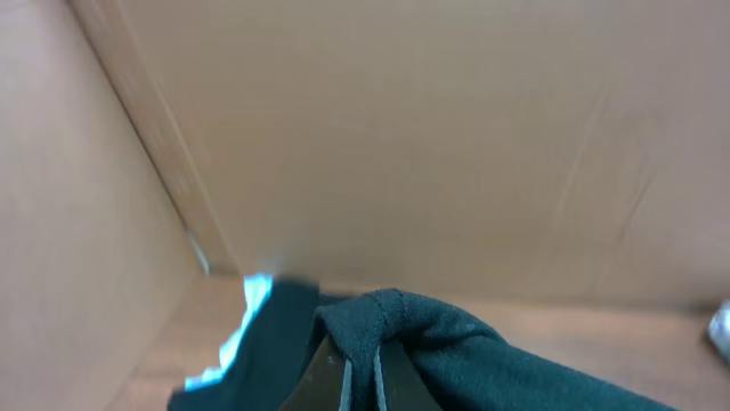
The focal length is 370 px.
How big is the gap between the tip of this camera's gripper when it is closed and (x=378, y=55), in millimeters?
496

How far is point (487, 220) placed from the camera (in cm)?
69.2

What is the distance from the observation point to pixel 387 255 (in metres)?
0.79

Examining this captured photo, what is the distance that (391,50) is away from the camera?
518 millimetres

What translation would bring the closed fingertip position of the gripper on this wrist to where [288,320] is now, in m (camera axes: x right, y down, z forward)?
(-0.166, 0.210, 0.698)

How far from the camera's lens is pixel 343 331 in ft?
0.27

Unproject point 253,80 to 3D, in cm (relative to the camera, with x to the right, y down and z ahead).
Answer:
(-17.4, -19.6, 57.5)

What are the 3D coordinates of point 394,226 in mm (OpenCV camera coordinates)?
(55, 39, 731)

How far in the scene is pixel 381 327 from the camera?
87mm

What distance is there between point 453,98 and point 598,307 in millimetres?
604

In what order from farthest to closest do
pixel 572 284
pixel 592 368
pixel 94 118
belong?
1. pixel 572 284
2. pixel 592 368
3. pixel 94 118

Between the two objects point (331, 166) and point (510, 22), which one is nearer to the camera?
point (510, 22)

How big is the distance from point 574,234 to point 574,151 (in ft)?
0.62

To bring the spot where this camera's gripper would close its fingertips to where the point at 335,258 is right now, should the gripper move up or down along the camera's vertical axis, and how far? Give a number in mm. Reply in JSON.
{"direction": "down", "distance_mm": 81}

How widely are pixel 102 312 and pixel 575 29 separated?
86.5 cm

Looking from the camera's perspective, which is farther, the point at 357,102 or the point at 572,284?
the point at 572,284

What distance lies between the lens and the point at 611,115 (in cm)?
53.8

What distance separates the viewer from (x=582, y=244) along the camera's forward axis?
0.71m

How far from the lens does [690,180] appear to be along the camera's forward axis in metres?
0.60

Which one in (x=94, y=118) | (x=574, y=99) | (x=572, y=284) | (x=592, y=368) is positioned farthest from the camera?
(x=572, y=284)

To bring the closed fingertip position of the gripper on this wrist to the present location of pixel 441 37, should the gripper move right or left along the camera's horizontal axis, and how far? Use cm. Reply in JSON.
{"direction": "right", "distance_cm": 10.4}

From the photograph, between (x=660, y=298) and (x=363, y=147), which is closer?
(x=363, y=147)

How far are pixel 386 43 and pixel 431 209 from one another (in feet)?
1.01

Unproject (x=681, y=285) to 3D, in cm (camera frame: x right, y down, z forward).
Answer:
(64.8, 16.3, 75.3)

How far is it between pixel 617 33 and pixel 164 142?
28.73 inches

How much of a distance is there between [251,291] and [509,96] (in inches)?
26.56

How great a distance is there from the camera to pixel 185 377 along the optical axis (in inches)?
28.13
